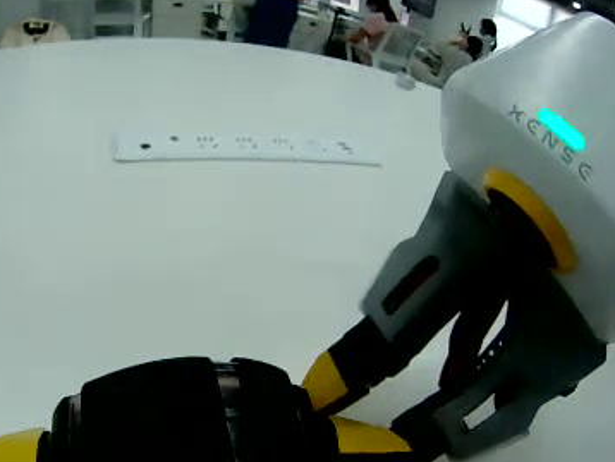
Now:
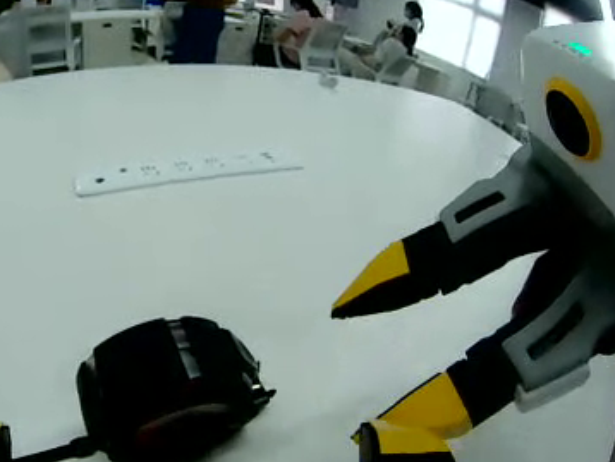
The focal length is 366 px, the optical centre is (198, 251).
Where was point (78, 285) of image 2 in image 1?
[94, 266]
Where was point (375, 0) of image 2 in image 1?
[450, 13]
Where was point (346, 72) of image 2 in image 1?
[418, 80]
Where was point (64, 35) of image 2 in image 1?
[132, 9]
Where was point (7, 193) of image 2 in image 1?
[37, 149]
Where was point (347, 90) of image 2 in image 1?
[424, 94]
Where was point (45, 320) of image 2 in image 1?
[45, 304]
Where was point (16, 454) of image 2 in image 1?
out of view
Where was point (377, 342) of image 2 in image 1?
hidden
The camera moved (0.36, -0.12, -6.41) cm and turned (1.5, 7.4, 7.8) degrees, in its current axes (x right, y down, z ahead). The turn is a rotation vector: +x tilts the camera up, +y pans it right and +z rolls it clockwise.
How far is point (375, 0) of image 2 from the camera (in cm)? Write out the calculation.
Same point in image 1: (450, 13)
Lens distortion: too large to triangulate
Estimated depth ~ 458.3 cm
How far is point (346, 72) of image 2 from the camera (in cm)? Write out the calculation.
Same point in image 1: (418, 80)
Lens distortion: too large to triangulate
Estimated depth ~ 296.6 cm
